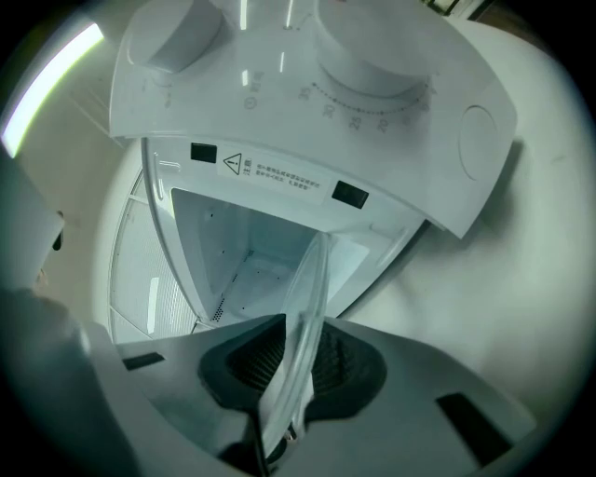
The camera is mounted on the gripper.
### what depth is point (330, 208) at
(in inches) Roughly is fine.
4

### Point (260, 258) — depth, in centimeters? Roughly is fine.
44

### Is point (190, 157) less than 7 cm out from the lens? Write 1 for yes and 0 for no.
0

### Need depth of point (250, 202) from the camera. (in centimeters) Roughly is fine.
9

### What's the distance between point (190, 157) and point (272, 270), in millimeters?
368

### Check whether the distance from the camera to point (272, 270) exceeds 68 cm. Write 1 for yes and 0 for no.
0

